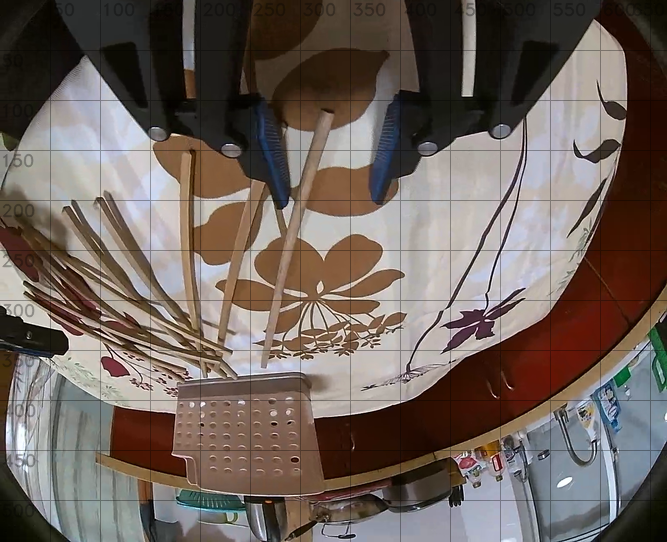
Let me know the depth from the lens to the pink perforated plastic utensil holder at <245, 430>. 8.8 inches
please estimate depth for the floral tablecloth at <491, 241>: 7.0 inches
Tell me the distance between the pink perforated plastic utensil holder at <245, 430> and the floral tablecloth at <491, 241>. 12.1 inches
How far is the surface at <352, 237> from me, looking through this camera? 6.1 inches
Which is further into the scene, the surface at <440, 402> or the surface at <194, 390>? the surface at <440, 402>
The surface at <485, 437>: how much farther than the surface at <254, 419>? 11.8 inches
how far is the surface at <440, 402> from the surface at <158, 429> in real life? 37.1 inches
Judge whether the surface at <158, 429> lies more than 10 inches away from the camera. yes
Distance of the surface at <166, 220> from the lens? 4.9 inches
